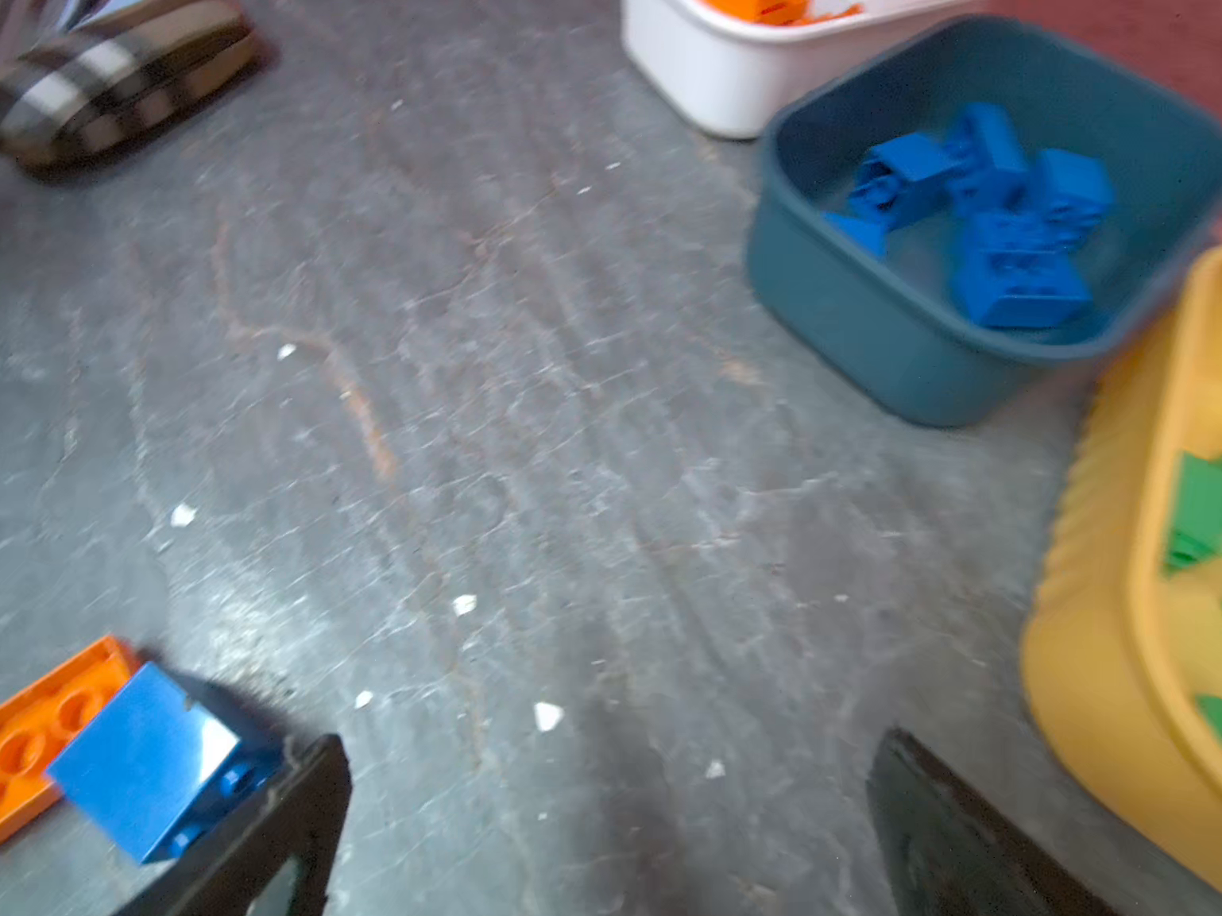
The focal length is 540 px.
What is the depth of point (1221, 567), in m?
0.225
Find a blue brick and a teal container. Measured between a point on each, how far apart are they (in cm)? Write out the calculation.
Blue brick: at (904, 173), depth: about 28.7 cm
Teal container: at (872, 309), depth: about 21.9 cm
Offset in the image plane: about 10.1 cm
Depth offset = 28.7 - 21.9 = 6.8 cm
Straight-line distance = sqrt(offset in the image plane^2 + depth offset^2) = sqrt(10.1^2 + 6.8^2) = 12.2 cm
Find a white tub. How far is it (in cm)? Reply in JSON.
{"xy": [729, 67], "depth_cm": 30.6}
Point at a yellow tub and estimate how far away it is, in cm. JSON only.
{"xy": [1127, 677], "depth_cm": 15.2}
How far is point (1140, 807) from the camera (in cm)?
16.4
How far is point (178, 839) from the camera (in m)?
0.140
